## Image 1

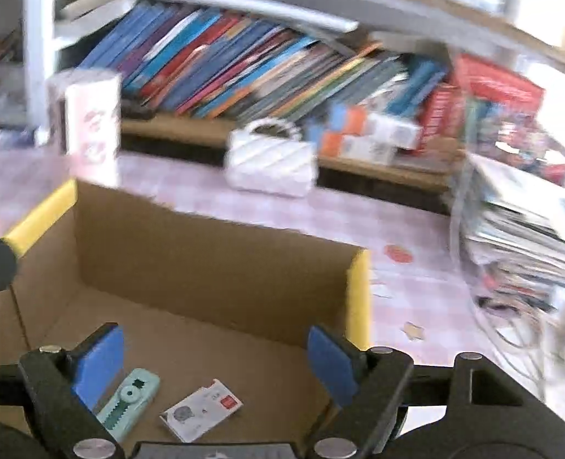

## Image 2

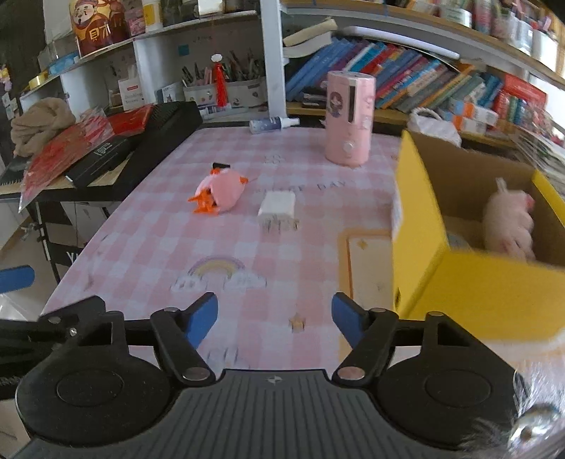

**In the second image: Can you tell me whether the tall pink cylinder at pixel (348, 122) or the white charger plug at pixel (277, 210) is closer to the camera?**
Comparing how far the tall pink cylinder at pixel (348, 122) and the white charger plug at pixel (277, 210) are from the camera, the nearer is the white charger plug.

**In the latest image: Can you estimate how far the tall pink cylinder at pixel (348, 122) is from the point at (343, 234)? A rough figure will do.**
The straight-line distance between the point at (343, 234) and the tall pink cylinder at pixel (348, 122) is 20cm.

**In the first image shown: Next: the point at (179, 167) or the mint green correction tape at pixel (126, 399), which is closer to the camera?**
Measured from the camera, the closer of the point at (179, 167) and the mint green correction tape at pixel (126, 399) is the mint green correction tape at pixel (126, 399).

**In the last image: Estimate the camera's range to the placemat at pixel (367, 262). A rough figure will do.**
The estimated depth of the placemat at pixel (367, 262) from the camera is 29cm.

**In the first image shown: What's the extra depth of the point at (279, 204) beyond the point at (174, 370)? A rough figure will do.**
With the point at (174, 370) set to zero depth, the point at (279, 204) sits at 26cm.

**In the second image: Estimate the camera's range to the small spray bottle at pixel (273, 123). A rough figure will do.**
The range from the camera to the small spray bottle at pixel (273, 123) is 58cm.

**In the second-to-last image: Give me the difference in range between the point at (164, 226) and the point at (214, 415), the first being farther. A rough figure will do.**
How much farther the point at (164, 226) is than the point at (214, 415) from the camera: 4cm.

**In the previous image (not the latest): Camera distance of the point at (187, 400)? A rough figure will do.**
The z-distance from the camera to the point at (187, 400) is 27cm.

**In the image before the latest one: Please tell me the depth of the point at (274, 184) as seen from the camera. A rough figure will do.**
From the lens, the point at (274, 184) is about 56cm away.

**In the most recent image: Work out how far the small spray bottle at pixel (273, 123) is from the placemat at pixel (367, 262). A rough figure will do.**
Measured point to point, the small spray bottle at pixel (273, 123) and the placemat at pixel (367, 262) are 42cm apart.

